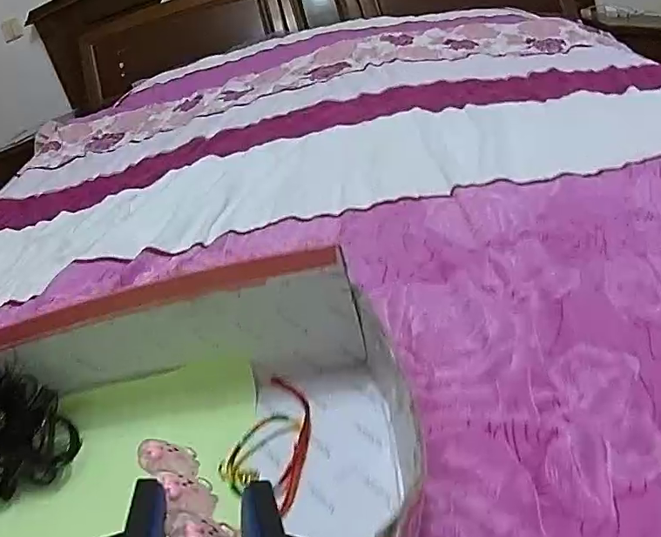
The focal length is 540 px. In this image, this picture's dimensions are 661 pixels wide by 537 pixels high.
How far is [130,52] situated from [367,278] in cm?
167.4

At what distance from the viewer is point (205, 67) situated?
1.42 m

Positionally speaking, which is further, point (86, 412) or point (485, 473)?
point (86, 412)

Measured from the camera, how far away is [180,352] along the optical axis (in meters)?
0.30

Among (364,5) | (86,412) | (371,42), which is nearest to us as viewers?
(86,412)

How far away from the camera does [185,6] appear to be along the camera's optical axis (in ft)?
5.38

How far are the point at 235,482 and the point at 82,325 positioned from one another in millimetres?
127

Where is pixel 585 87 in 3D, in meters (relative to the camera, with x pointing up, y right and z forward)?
(0.300, 0.422, 0.760)

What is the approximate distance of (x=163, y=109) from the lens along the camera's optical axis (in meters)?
1.29

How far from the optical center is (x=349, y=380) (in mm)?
297

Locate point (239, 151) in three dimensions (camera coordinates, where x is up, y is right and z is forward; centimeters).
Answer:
(17.0, -12.4, 75.5)

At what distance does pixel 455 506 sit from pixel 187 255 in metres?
0.35

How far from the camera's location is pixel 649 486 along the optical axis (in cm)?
19.7

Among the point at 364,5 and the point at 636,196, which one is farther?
the point at 364,5

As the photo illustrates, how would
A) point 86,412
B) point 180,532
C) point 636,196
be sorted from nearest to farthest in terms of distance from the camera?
1. point 180,532
2. point 86,412
3. point 636,196

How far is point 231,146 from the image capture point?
78.5 cm

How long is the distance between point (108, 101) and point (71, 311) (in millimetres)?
1694

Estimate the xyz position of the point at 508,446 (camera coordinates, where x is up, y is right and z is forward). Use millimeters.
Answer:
(-78, 87, 233)

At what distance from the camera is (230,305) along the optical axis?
10.96 inches

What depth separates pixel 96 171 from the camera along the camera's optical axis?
97.0 centimetres

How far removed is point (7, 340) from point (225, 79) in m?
1.19

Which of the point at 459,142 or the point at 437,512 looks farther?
the point at 459,142

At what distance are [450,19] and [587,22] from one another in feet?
1.89
